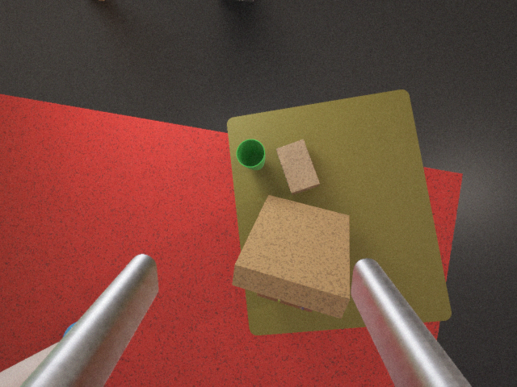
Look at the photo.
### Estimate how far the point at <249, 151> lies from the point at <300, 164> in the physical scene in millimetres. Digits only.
105

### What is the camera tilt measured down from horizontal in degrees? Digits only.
80

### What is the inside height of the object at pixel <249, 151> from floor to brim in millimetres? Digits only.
75

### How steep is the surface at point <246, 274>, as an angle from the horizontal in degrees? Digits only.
36

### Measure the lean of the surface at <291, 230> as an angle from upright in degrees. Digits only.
36

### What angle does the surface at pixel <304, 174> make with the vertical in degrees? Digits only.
90

